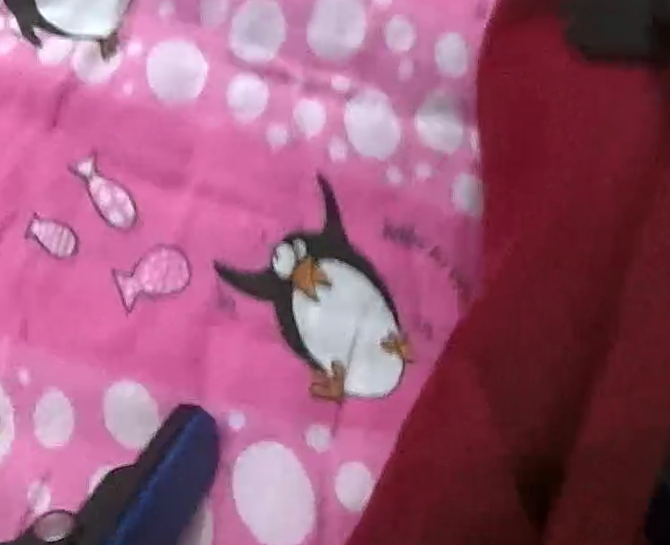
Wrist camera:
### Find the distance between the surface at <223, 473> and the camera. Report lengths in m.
0.111 m.

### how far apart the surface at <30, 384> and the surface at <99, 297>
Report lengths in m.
0.026 m.

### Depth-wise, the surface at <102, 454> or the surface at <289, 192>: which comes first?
The surface at <102, 454>.

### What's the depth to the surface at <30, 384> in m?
0.102 m.

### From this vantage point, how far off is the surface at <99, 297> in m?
0.118 m.

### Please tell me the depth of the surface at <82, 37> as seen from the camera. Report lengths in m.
0.136 m.

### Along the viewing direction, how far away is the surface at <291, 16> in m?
0.155 m.

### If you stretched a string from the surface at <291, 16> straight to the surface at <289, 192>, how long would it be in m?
0.057 m.

